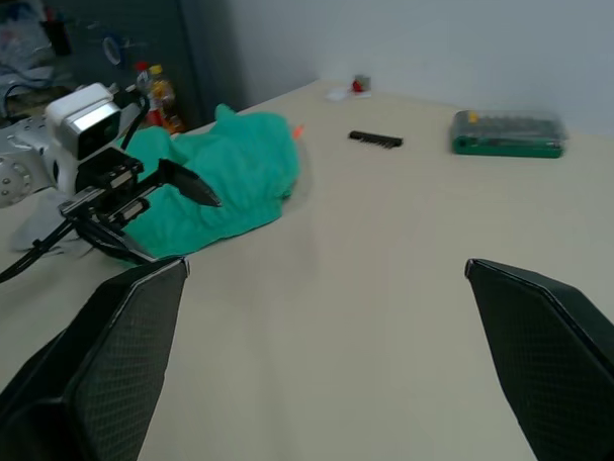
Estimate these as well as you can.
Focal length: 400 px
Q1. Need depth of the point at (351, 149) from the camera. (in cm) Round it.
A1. Approximately 62cm

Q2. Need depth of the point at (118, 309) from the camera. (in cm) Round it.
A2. Approximately 7cm

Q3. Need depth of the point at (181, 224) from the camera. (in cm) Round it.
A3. Approximately 46cm

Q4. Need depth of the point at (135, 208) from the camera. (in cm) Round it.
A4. Approximately 37cm

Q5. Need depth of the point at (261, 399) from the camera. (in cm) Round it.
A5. Approximately 30cm

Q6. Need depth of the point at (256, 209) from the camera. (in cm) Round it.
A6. Approximately 49cm

